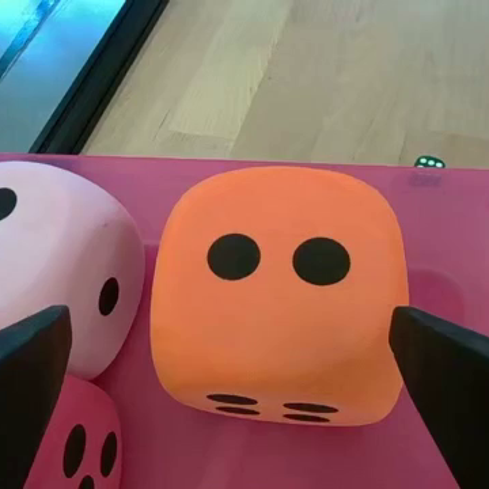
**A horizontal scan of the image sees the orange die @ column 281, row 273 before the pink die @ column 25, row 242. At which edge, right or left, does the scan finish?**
left

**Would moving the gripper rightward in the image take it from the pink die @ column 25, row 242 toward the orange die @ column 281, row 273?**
yes

